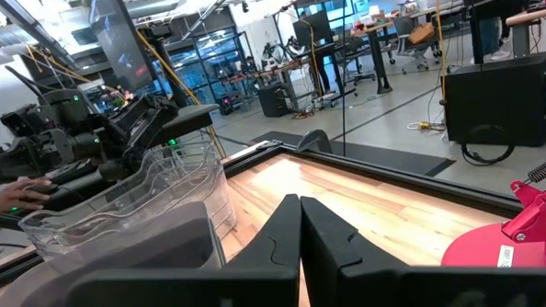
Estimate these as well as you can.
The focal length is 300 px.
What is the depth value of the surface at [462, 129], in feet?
7 feet
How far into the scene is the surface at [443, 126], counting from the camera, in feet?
8 feet
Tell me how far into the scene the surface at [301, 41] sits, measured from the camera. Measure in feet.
14 feet
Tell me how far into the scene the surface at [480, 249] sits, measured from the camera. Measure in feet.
1 foot
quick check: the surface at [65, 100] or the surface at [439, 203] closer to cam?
the surface at [439, 203]
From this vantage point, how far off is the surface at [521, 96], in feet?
6 feet
